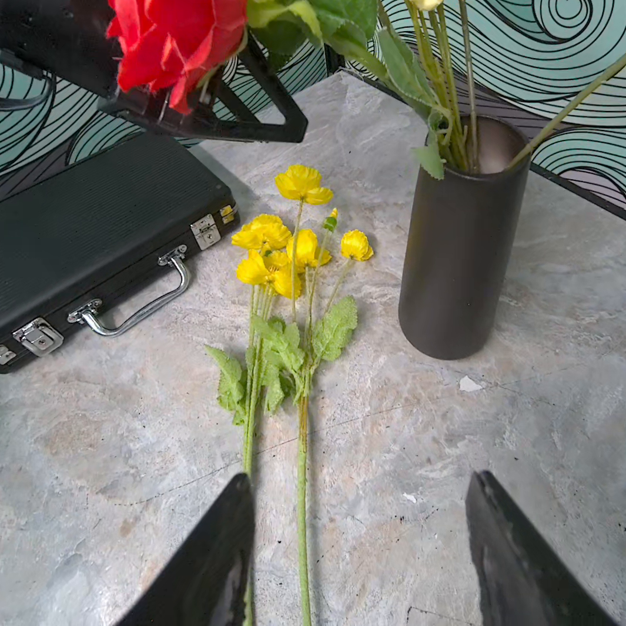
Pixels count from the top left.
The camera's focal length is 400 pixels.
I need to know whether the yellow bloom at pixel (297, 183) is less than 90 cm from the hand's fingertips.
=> yes
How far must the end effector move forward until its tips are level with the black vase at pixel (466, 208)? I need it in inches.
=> About 7.9 in.
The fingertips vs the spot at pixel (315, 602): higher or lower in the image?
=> In the image, the fingertips appear higher than the spot at pixel (315, 602).
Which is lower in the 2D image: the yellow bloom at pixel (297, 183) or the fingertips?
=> In the 2D image, the fingertips appear lower than the yellow bloom at pixel (297, 183).
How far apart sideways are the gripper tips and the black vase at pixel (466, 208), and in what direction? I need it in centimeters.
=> 7.6 cm right to line up with the black vase at pixel (466, 208).
